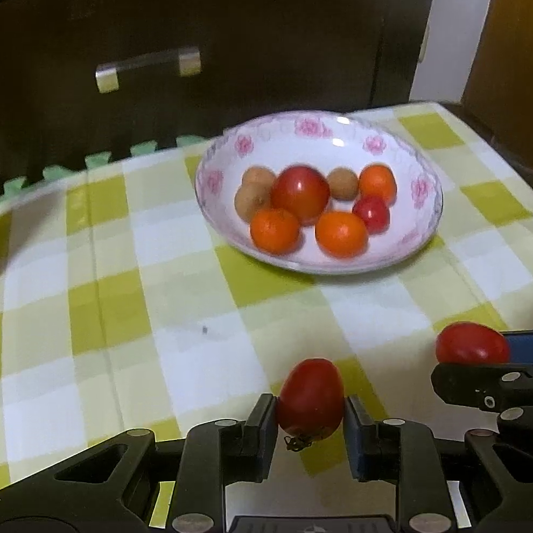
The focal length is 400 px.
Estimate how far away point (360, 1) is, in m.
0.294
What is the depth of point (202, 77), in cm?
31.3
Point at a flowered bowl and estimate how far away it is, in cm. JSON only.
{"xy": [415, 239], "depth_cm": 26.3}
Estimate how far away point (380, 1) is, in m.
0.298
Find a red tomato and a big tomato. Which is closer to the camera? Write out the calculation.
Red tomato: at (311, 404), depth: about 14.6 cm
Big tomato: at (300, 192), depth: about 26.4 cm
Comparison: 14.6 < 26.4
Closer to the camera: red tomato
